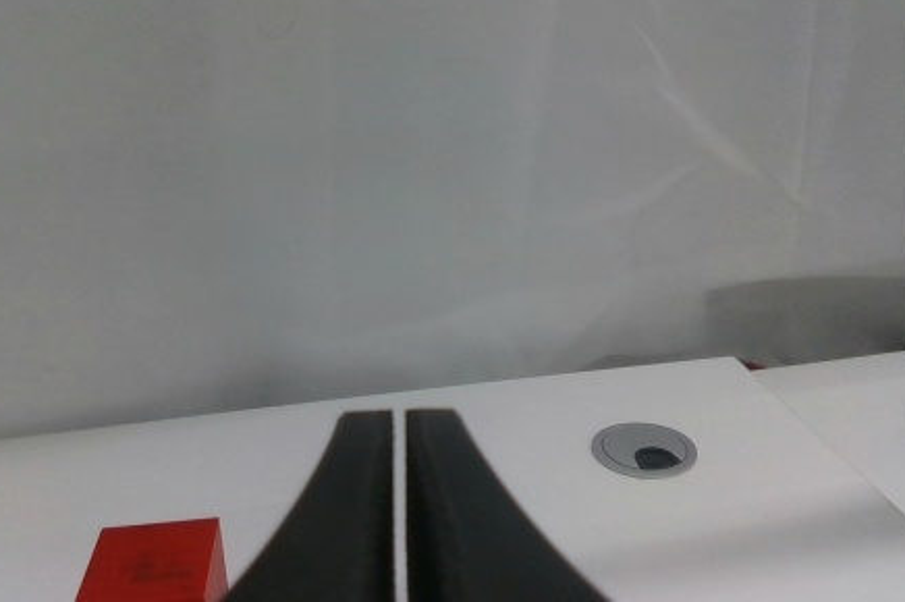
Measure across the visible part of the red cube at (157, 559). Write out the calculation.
Actual size ≈ 5.3 cm
Opposite edges: (90, 559), (223, 559)
Size in pixels = 223 - 90 = 133 px
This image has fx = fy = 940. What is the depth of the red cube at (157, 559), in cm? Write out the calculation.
Distance from the camera = focal length × actual size / size in pixels = 940 × 5.3 / 133 = 37.5 cm
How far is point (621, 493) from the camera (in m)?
0.495
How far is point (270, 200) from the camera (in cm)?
59.3
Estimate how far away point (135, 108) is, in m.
0.556
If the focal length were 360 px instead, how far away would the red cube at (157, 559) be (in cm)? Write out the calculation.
Distance from the camera = focal length × actual size / size in pixels = 360 × 5.3 / 133 = 14.3 cm
